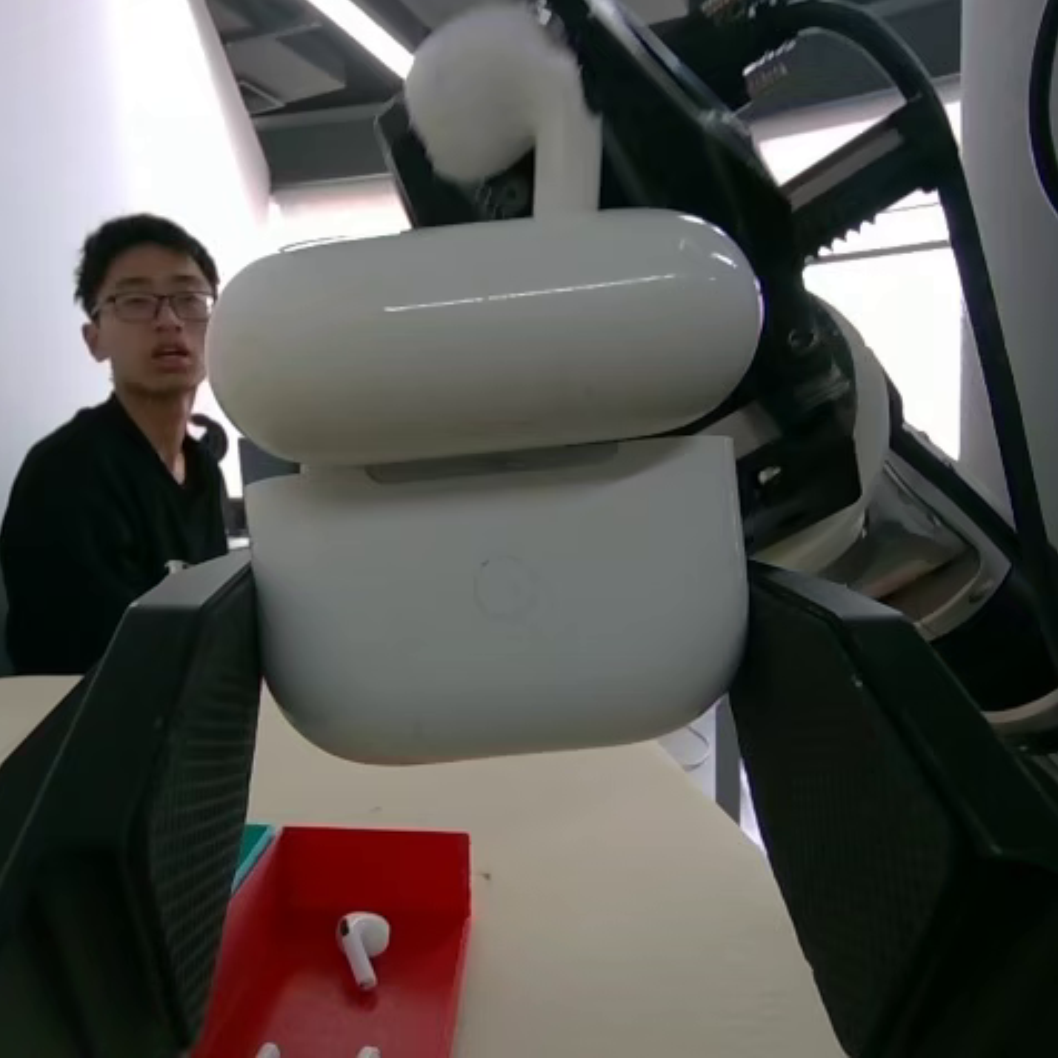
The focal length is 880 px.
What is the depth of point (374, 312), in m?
0.08
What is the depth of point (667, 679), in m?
0.08
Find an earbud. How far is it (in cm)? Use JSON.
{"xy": [363, 934], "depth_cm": 32.3}
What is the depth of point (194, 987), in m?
0.07
